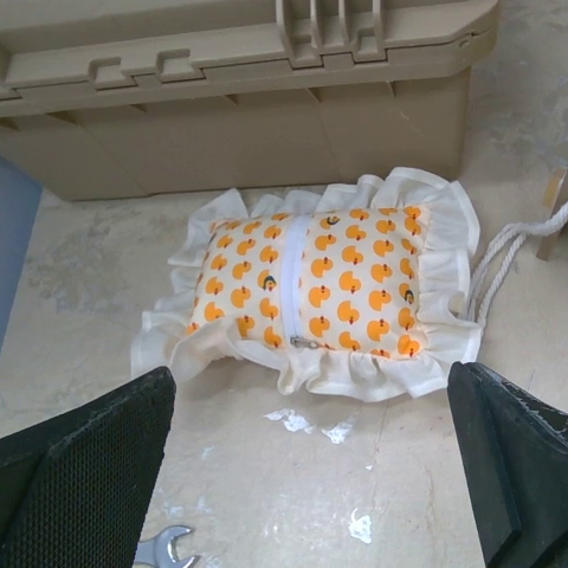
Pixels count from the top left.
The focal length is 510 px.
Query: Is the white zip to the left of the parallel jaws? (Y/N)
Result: Y.
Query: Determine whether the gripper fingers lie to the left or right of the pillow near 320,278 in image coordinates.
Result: Right.
